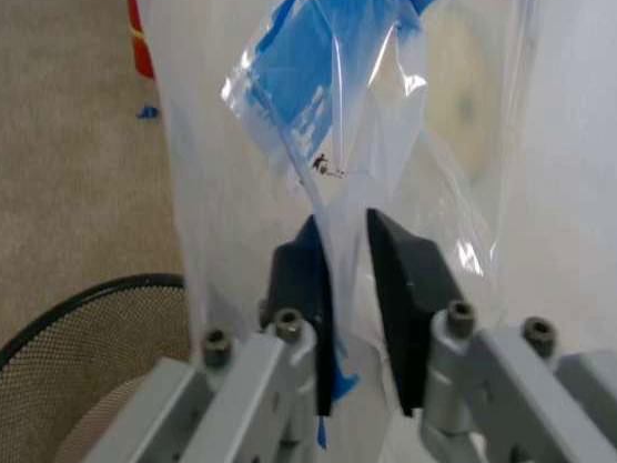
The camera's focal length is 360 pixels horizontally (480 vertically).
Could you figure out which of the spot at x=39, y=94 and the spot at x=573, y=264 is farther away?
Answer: The spot at x=39, y=94, by depth.
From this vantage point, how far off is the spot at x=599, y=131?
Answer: About 267 mm from the camera.
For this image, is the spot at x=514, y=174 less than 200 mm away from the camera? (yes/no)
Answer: no
